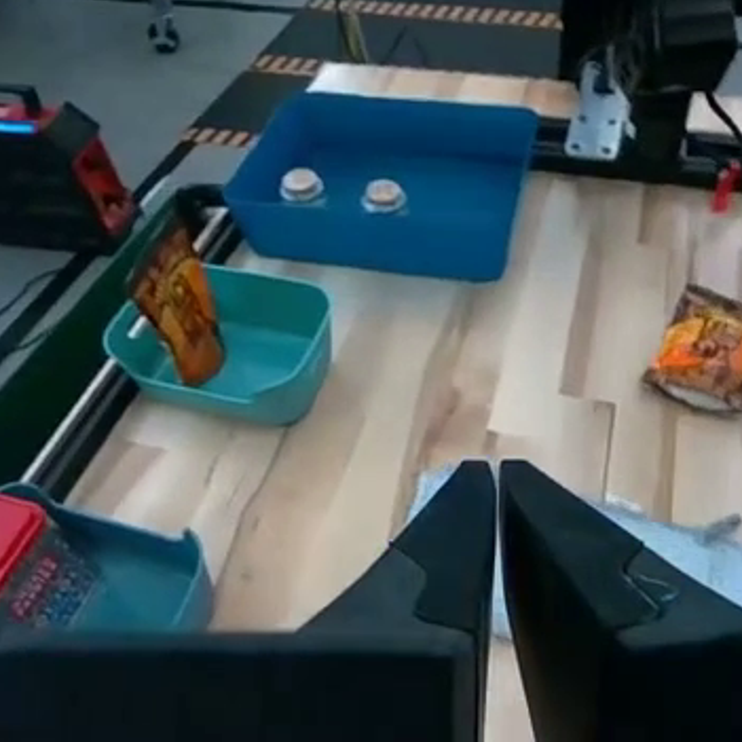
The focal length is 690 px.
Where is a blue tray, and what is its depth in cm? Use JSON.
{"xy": [449, 149], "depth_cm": 69.4}
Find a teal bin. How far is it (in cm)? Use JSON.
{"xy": [273, 311], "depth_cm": 54.7}
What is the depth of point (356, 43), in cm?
116.2
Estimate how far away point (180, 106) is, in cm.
254.2
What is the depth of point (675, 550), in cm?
40.1
